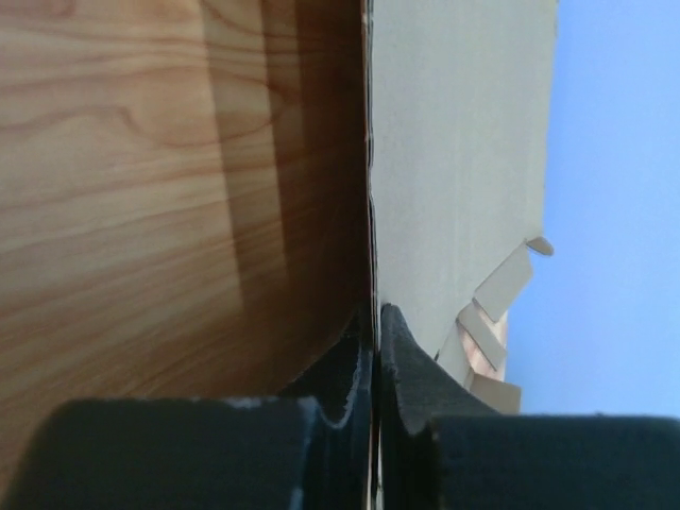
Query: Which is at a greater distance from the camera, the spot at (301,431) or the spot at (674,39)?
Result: the spot at (674,39)
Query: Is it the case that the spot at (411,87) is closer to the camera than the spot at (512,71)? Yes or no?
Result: yes
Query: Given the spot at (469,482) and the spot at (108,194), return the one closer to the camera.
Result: the spot at (469,482)
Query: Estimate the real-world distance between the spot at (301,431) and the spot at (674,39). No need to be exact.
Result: 44 cm
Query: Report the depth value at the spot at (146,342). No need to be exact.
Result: 9 cm
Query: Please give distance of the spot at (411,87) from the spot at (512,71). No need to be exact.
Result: 15 cm
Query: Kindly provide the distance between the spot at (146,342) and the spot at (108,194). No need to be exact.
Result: 3 cm
